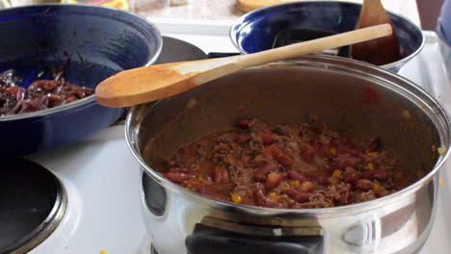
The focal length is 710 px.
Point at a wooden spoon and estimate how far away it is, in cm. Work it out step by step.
Location: (211, 70)
Edges: (95, 93), (390, 27)
Span in the image = √((390 − 95)² + (93 − 27)²) = 302 px
True span ≈ 28.0 cm
Depth = focal length × true span ÷ span in the image = 710 × 28.0 ÷ 302 = 65.8 cm
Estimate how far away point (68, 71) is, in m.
0.951
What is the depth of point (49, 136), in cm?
74.6
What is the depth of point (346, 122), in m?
0.782
